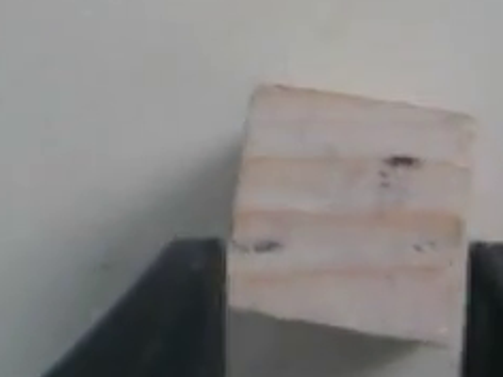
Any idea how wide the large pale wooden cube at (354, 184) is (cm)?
4.9 cm
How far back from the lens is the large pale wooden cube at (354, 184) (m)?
0.225 m
